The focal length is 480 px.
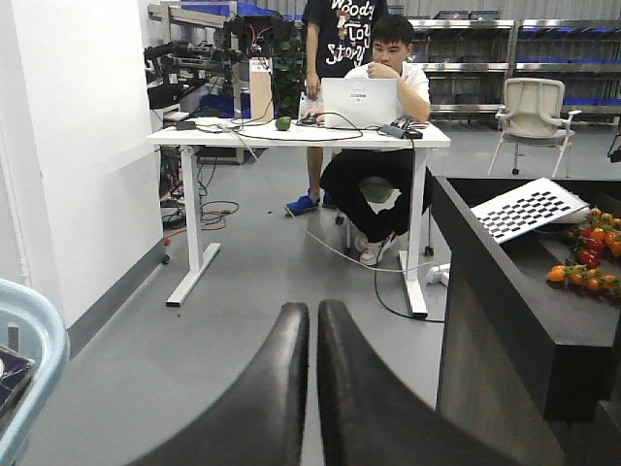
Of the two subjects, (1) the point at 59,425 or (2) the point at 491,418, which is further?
(1) the point at 59,425

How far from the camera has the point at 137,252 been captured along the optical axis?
222.2cm

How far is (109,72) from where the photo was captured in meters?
1.915

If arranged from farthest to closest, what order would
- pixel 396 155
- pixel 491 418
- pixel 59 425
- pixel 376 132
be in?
pixel 396 155
pixel 376 132
pixel 59 425
pixel 491 418

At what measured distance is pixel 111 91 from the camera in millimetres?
1938

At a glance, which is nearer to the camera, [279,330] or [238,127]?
[279,330]

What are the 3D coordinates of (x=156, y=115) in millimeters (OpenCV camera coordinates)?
(-897, -607, 2865)

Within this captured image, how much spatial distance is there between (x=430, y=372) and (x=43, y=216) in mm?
1390

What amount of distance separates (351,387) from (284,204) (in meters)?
3.414

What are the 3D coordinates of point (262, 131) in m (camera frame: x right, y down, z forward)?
(-0.190, -0.358, 2.009)

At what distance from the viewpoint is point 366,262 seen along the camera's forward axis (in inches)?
98.23

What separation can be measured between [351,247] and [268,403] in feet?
8.715

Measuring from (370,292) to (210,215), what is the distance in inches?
57.74

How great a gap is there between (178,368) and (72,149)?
847mm

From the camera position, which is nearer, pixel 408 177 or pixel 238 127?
pixel 238 127

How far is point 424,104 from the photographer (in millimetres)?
2044

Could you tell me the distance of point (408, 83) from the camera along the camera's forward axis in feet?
6.911

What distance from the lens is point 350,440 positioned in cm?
6.4

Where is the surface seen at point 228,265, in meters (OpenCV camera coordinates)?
(-0.411, 0.252, 2.487)

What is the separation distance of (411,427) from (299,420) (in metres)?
0.016

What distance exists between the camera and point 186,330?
190.0 centimetres

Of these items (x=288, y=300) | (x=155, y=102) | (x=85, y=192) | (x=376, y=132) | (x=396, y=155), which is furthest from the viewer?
(x=155, y=102)

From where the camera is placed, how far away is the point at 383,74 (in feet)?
6.651
